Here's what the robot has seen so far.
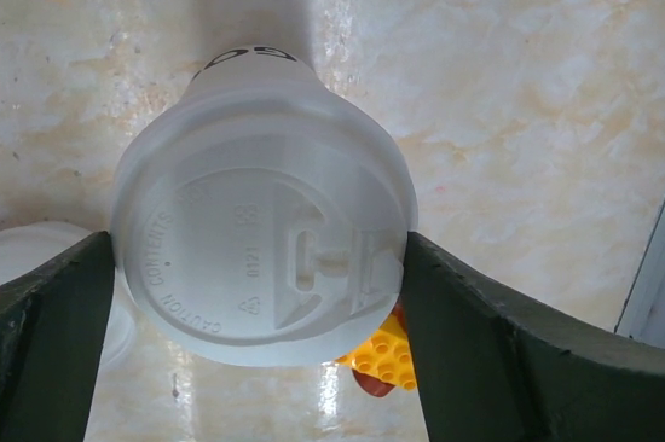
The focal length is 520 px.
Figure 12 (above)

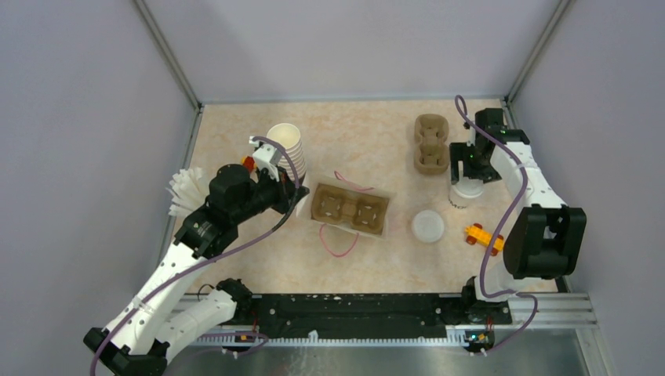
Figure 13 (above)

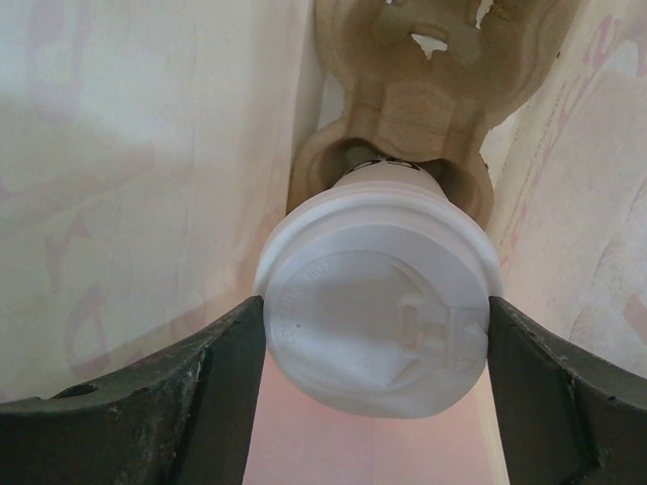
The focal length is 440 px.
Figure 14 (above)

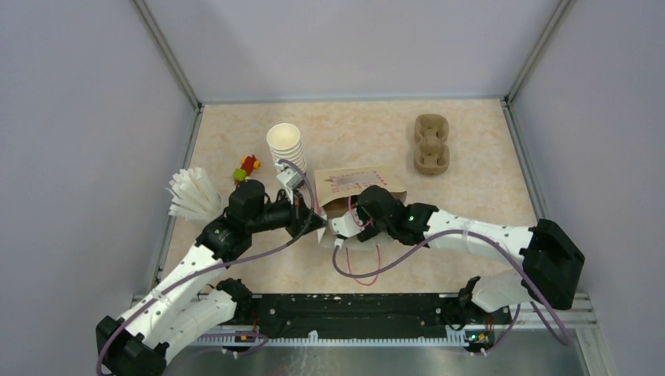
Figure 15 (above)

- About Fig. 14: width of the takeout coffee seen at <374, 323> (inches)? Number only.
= 3.0
